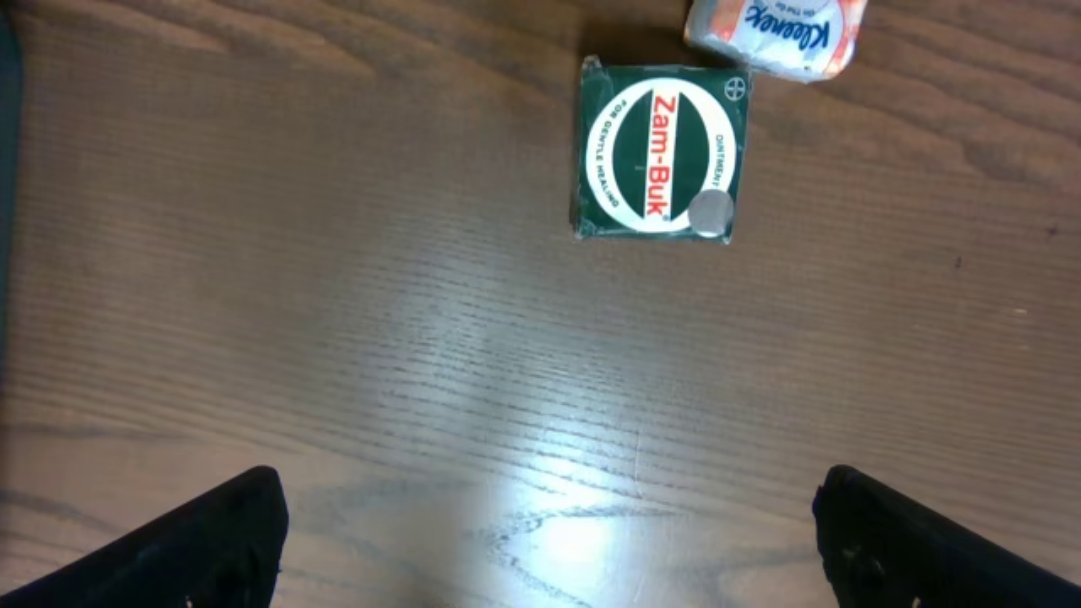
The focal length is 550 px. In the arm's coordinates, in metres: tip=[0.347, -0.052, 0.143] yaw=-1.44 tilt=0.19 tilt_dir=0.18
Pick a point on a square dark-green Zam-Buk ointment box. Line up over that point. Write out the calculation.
Square dark-green Zam-Buk ointment box: at (662, 112)
Going straight down, the gripper lands at: (548, 292)
Error right in the picture ≈ 0.040 m
Error up in the picture ≈ 0.073 m
Picture right, in the arm's axes = (cos(yaw), sin(yaw)) = (cos(-1.44), sin(-1.44)) = (0.130, -0.991)
Picture up, in the arm's axes = (-sin(yaw), cos(yaw)) = (0.991, 0.130)
Move = error right × picture right + error up × picture up = 0.040 × (0.130, -0.991) + 0.073 × (0.991, 0.130) = (0.078, -0.030) m
Target = tip + move = (0.347, -0.052) + (0.078, -0.030) = (0.425, -0.082) m
Distance to move = √(0.078² + (-0.030)²) = 0.084 m
Lined up to begin with (within 0.02 m)? 0.084 ≥ 0.02, so no
